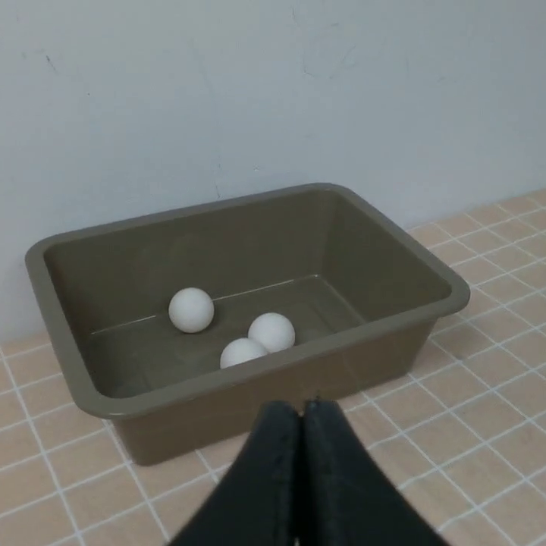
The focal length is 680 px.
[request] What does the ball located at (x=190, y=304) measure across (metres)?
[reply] My estimate is 0.040 metres.
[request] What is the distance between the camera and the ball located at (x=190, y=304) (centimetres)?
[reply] The ball located at (x=190, y=304) sits about 59.7 centimetres away.
